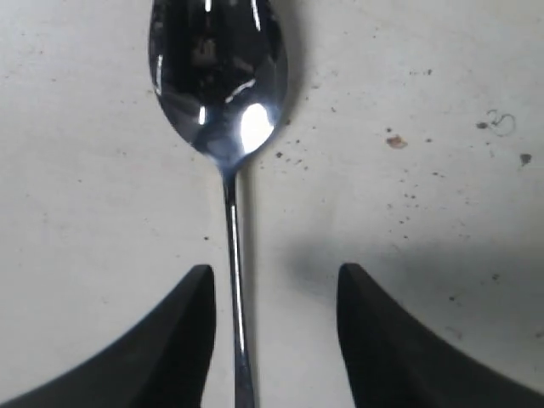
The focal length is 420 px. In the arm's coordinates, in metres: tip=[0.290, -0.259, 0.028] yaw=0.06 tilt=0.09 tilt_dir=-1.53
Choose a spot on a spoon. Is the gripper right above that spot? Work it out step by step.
Spoon: at (218, 59)
Where the gripper would land: (276, 234)
Gap right in the picture ≈ -0.016 m
Gap up in the picture ≈ 0.062 m
Picture right, in the arm's axes = (cos(yaw), sin(yaw)) = (cos(0.06), sin(0.06)) = (0.998, 0.060)
Picture up, in the arm's axes = (-sin(yaw), cos(yaw)) = (-0.060, 0.998)
Move = gap right × picture right + gap up × picture up = -0.016 × (0.998, 0.060) + 0.062 × (-0.060, 0.998) = (-0.020, 0.061) m
New position = tip + move = (0.290, -0.259) + (-0.020, 0.061) = (0.270, -0.198) m
Length of the move = √((-0.020)² + 0.061²) = 0.064 m
Lined up (within 0.02 m)? 0.064 ≥ 0.02, so no
